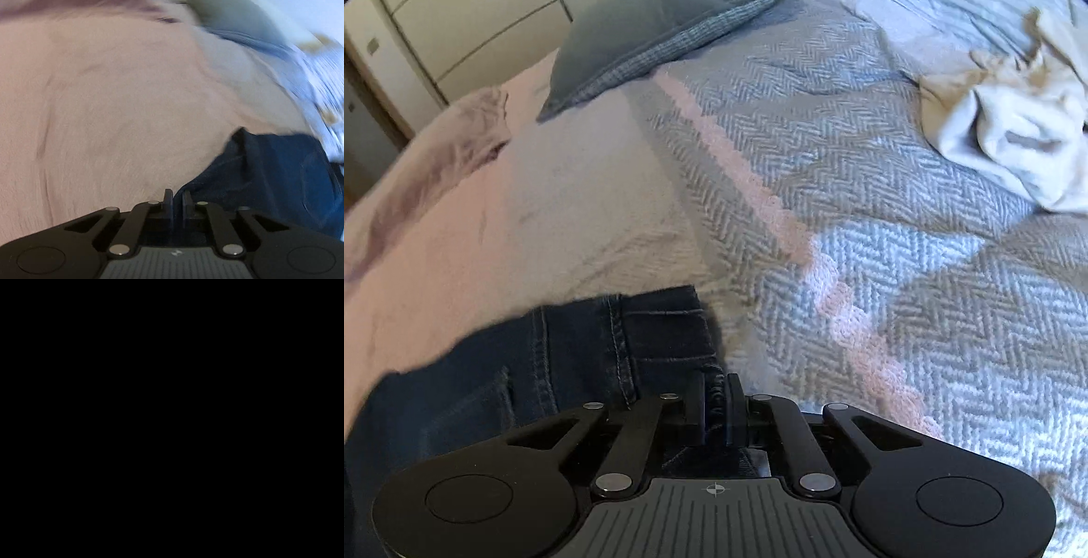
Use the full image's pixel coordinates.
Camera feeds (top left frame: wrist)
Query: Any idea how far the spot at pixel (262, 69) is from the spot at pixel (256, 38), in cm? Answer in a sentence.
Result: A straight line from the spot at pixel (262, 69) to the spot at pixel (256, 38) would be 20.1 centimetres long.
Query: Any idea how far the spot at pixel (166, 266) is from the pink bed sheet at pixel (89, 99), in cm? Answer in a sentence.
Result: A straight line from the spot at pixel (166, 266) to the pink bed sheet at pixel (89, 99) would be 20.6 centimetres long.
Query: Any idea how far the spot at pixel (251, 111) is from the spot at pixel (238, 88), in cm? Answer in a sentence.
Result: A straight line from the spot at pixel (251, 111) to the spot at pixel (238, 88) would be 6.1 centimetres long.
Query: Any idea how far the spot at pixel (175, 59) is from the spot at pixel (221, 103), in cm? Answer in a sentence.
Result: A straight line from the spot at pixel (175, 59) to the spot at pixel (221, 103) would be 12.2 centimetres long.
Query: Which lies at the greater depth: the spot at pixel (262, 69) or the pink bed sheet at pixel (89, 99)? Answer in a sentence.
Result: Of the spot at pixel (262, 69) and the pink bed sheet at pixel (89, 99), the camera is farther from the spot at pixel (262, 69).
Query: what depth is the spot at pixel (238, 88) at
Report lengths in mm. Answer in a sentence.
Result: The spot at pixel (238, 88) lies at roughly 356 millimetres from the camera.
